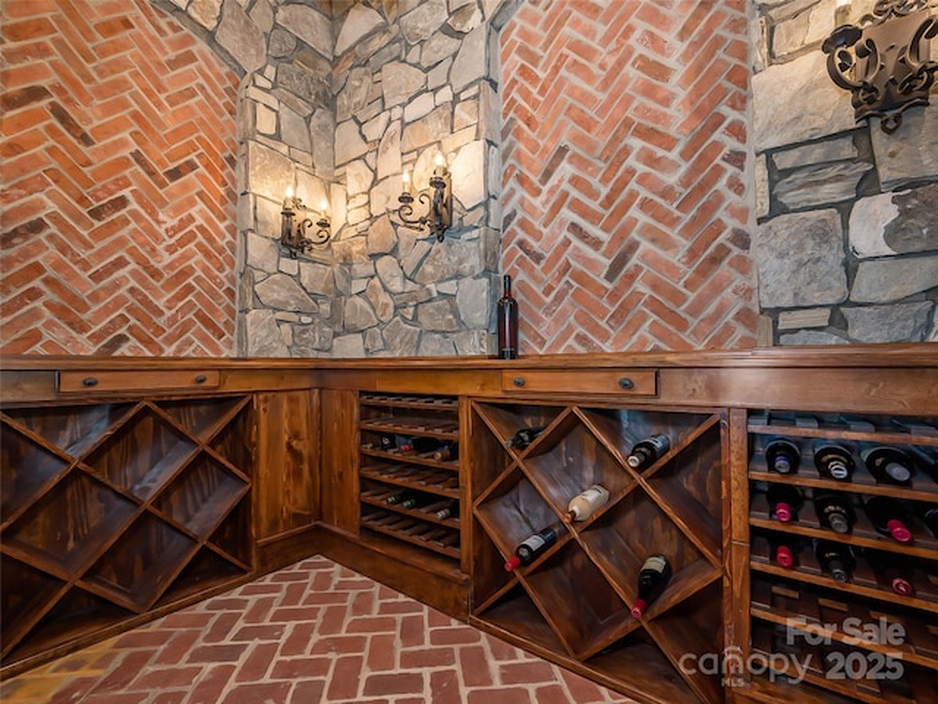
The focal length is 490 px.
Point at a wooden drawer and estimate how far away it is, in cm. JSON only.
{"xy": [137, 380], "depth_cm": 164.9}
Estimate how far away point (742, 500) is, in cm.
120.2
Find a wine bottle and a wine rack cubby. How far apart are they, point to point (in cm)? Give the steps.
Wine bottle: pixel (507, 321), depth ~ 185.8 cm
Wine rack cubby: pixel (412, 473), depth ~ 193.9 cm
Offset across the image ~ 69.5 cm
Depth offset = 193.9 - 185.8 = 8.1 cm
Total distance = sqrt(offset across the image**2 + depth offset**2) = sqrt(69.5**2 + 8.1**2) = 70.0 cm
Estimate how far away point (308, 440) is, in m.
2.12
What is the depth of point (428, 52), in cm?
220.5
